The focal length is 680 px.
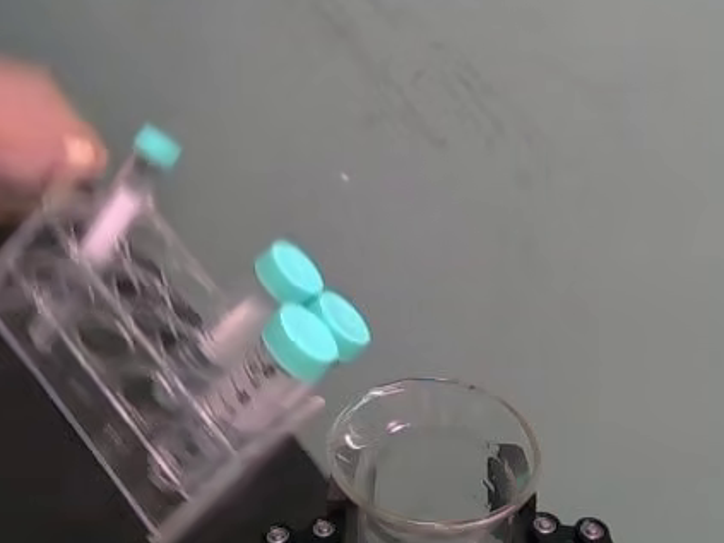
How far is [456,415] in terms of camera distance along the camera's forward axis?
0.510ft

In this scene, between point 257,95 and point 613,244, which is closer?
point 613,244

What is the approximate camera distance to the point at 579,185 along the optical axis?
24.94 inches

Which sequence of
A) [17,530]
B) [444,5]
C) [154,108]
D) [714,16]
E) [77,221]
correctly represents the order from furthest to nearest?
1. [154,108]
2. [444,5]
3. [714,16]
4. [77,221]
5. [17,530]

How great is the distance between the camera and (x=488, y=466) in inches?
5.92

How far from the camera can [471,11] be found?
2.112 ft

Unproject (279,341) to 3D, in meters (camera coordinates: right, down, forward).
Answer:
(-0.035, 0.030, 0.292)

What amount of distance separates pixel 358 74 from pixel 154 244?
382mm

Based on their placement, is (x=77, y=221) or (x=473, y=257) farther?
(x=473, y=257)

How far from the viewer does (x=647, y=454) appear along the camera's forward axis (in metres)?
0.650

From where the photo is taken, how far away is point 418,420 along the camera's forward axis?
15.7cm

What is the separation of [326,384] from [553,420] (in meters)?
0.248

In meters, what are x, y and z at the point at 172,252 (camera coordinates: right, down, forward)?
(-0.108, -0.011, 0.388)

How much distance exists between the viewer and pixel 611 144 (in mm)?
616

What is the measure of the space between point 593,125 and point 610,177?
0.167ft

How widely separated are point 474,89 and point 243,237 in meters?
0.307

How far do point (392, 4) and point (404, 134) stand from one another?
133 mm

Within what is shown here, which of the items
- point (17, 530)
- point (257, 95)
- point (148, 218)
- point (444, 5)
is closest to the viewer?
point (17, 530)

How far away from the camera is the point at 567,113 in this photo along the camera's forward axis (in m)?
0.627

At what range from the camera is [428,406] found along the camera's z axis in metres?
0.156

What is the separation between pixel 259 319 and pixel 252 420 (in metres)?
0.050

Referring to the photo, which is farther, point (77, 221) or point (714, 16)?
point (714, 16)

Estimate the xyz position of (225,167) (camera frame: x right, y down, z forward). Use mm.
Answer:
(-156, -120, 768)
